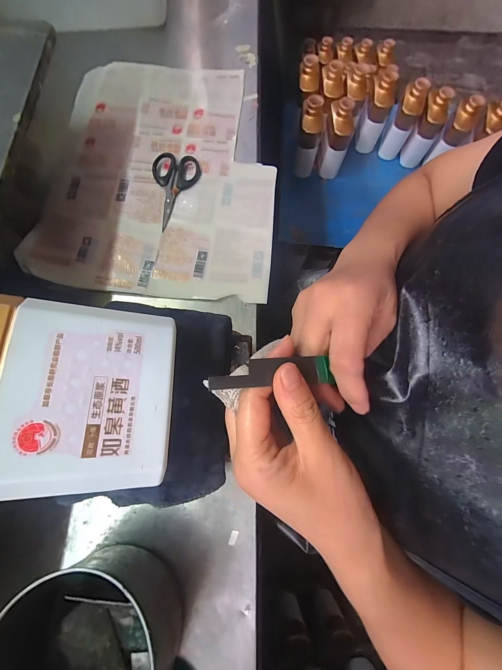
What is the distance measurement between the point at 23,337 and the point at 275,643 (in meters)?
0.73

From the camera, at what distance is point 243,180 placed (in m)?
0.39

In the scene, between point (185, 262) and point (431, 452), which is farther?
point (185, 262)

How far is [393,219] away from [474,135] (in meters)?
0.75

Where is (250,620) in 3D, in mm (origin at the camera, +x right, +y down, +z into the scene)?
(-1, 275, 267)

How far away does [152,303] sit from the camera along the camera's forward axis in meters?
0.36

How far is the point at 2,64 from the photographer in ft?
0.96

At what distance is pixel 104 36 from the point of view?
50.2cm

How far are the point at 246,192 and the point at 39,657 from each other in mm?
550

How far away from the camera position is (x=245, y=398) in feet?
0.52

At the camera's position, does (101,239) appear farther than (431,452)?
Yes

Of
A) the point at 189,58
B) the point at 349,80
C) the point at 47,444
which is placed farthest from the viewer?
the point at 349,80

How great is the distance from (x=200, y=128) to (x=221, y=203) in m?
0.14

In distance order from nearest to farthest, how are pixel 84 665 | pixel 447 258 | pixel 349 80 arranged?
pixel 447 258, pixel 84 665, pixel 349 80

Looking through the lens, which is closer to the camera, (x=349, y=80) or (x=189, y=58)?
(x=189, y=58)

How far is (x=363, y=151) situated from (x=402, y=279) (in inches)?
34.09

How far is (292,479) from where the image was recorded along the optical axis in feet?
0.48

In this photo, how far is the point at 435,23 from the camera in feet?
5.11

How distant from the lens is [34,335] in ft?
0.52

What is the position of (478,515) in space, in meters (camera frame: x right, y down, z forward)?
(0.117, 0.093, 0.143)

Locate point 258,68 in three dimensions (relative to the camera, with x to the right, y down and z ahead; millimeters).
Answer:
(13, -450, 468)

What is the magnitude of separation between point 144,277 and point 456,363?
1.124ft

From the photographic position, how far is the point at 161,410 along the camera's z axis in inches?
7.03
